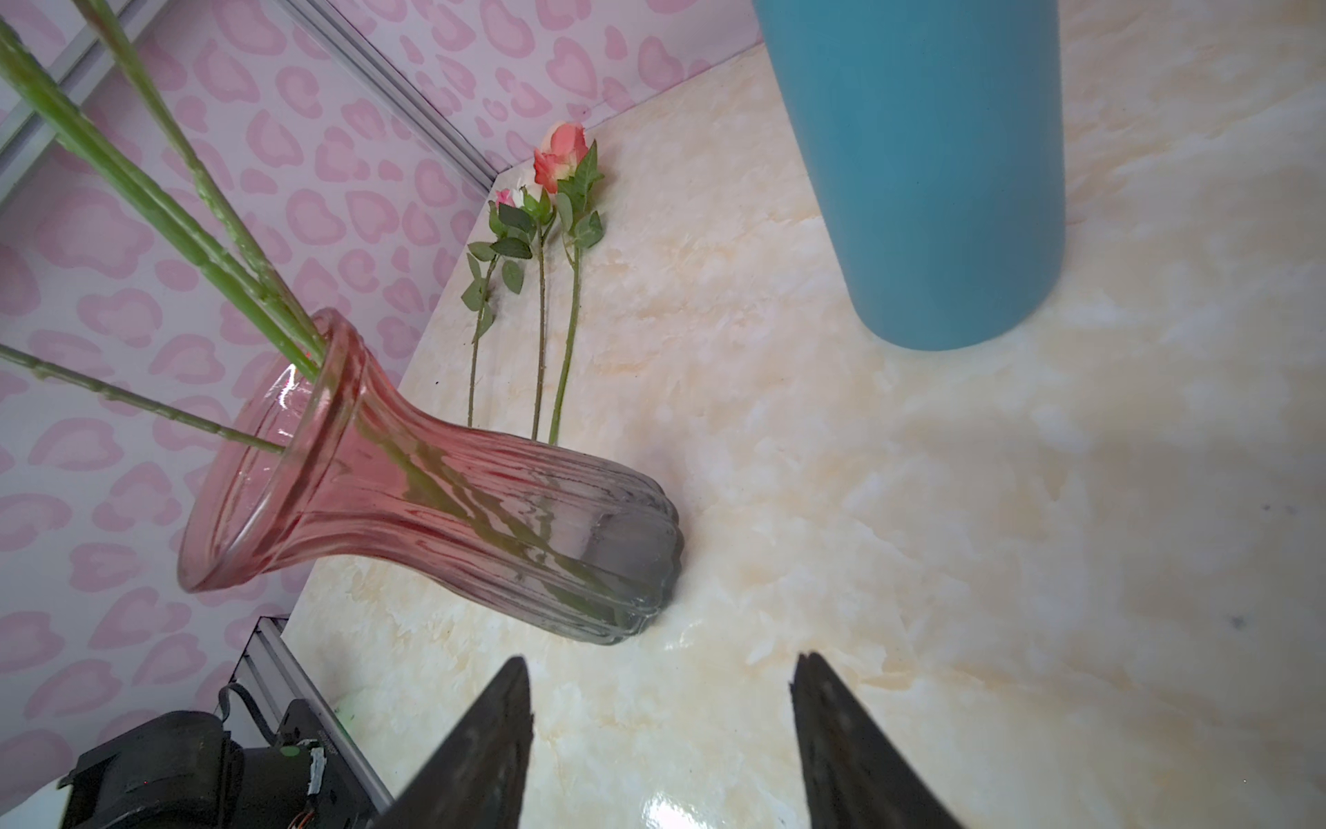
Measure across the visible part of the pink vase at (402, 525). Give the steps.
True span ≈ 19.8 cm
Edges: (258, 449), (618, 640)
Span in pixels = sqrt((618 - 258)^2 + (640 - 449)^2) = 408 px
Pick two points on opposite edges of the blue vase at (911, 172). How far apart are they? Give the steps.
True span ≈ 10.0 cm
Edges: (809, 176), (1063, 168)
Span in pixels = sqrt((1063 - 809)^2 + (176 - 168)^2) = 254 px
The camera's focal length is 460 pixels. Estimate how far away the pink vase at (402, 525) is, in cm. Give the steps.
Distance from the camera = focal length * true span / span in pixels = 460 * 19.8 / 408 = 22.3 cm
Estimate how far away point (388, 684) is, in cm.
42.1
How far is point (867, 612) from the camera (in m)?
0.225
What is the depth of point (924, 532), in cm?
22.4
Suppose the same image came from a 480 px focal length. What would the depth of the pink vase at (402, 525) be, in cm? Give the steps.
Distance from the camera = focal length * true span / span in pixels = 480 * 19.8 / 408 = 23.3 cm
